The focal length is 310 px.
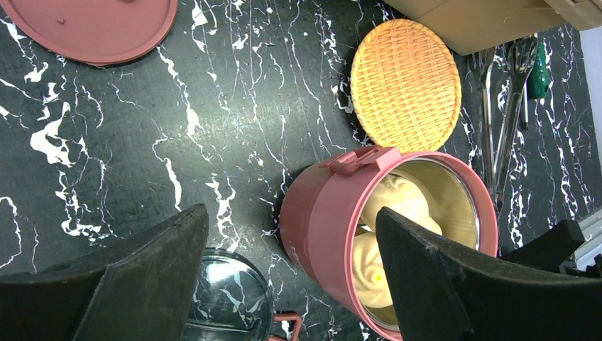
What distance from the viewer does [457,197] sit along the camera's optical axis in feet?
0.860

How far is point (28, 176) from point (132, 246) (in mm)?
258

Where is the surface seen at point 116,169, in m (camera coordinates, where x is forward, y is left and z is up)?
(0.293, 0.173, 0.004)

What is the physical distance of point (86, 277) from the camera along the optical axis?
0.207 feet

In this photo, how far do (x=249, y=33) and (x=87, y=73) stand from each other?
0.166 m

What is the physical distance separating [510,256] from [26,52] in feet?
1.589

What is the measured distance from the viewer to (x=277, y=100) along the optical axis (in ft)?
1.157

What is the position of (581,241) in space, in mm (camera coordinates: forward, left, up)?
(247, -233, -55)

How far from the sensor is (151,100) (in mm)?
304

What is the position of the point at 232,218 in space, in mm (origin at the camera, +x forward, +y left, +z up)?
(336, 69, -49)

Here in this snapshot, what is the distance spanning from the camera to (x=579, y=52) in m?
0.569

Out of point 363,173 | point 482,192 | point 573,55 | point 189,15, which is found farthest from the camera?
point 573,55

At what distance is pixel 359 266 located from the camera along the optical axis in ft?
0.755

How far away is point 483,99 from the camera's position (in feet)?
1.463

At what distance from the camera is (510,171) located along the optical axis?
0.503 m

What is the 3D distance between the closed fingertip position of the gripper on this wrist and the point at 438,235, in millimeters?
69

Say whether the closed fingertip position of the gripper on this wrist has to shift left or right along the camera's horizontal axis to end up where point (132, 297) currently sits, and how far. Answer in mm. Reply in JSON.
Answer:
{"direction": "left", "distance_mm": 41}

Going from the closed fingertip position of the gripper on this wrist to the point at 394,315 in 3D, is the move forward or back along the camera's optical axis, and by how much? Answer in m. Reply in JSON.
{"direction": "forward", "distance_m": 0.094}

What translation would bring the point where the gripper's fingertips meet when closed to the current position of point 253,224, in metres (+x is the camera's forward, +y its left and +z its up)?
(0.196, 0.044, -0.040)

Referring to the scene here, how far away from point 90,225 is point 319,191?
21.8 centimetres

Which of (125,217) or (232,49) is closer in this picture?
(125,217)

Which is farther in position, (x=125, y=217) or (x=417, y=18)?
(x=417, y=18)

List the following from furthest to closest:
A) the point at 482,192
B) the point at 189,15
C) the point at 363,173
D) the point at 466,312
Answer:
1. the point at 189,15
2. the point at 482,192
3. the point at 363,173
4. the point at 466,312

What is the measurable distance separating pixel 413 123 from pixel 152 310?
0.392 m

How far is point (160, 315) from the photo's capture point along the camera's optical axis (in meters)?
0.097

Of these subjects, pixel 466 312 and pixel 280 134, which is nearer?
pixel 466 312

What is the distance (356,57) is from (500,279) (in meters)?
0.342
